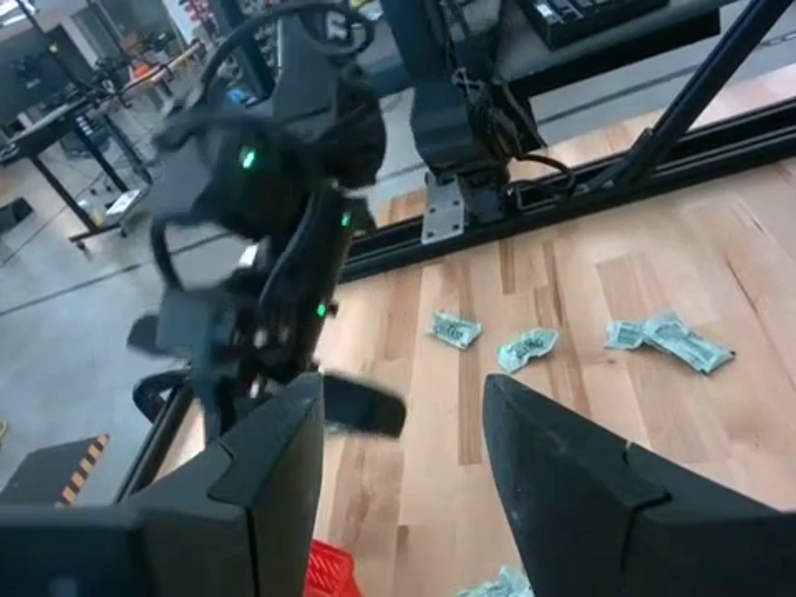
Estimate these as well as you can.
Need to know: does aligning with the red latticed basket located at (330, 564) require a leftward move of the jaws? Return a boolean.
true
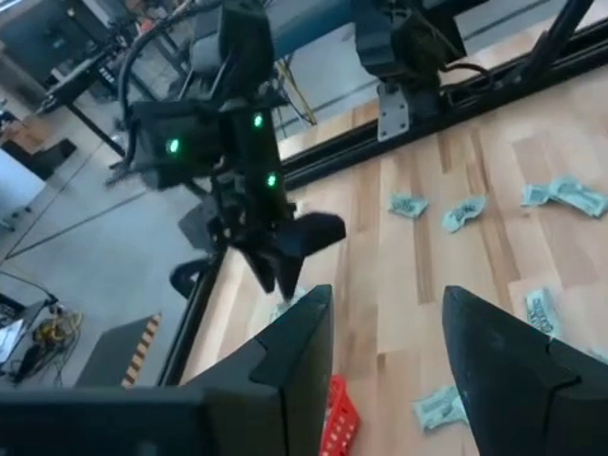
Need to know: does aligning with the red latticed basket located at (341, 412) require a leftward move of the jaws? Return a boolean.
true
